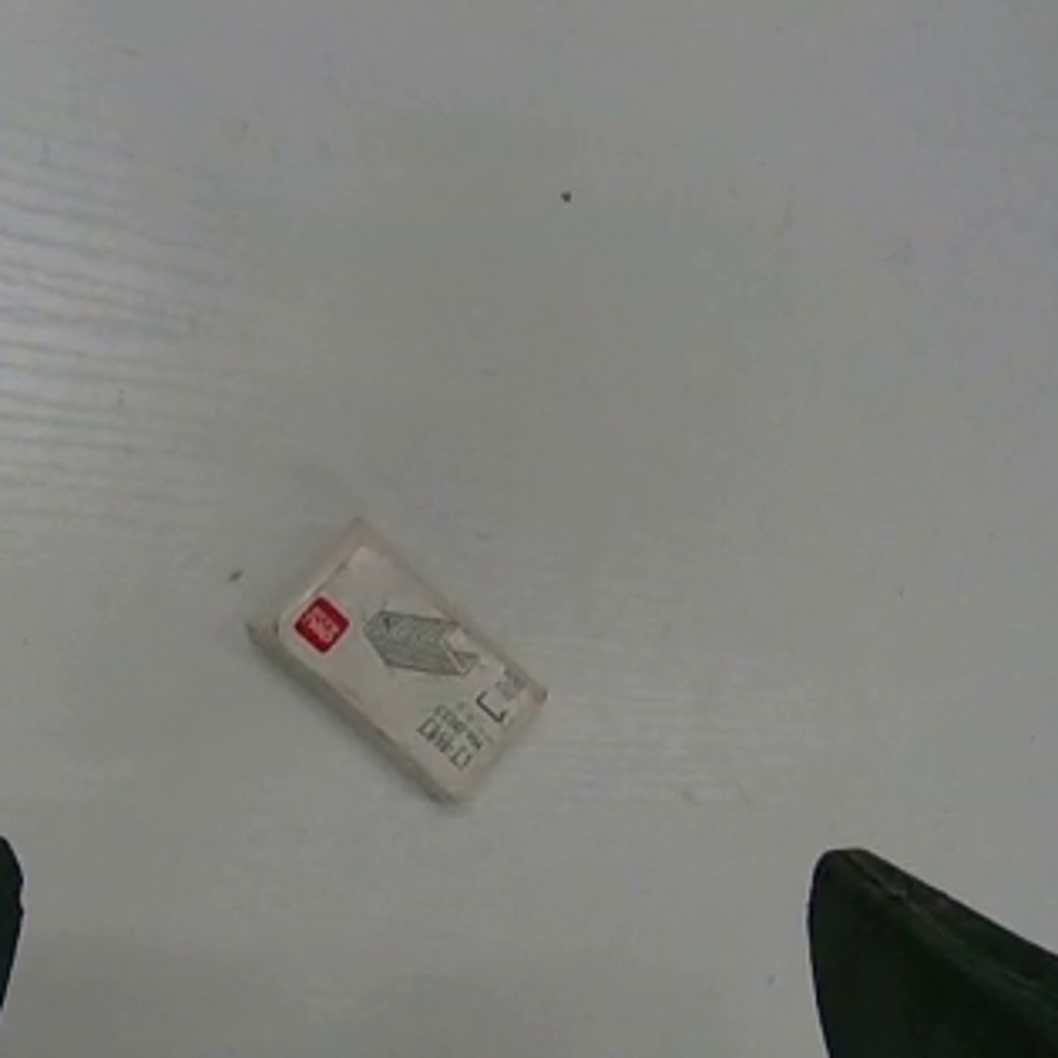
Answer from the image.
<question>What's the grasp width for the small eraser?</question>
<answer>3.0 centimeters</answer>
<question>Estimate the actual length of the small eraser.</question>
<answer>5.3 centimeters</answer>
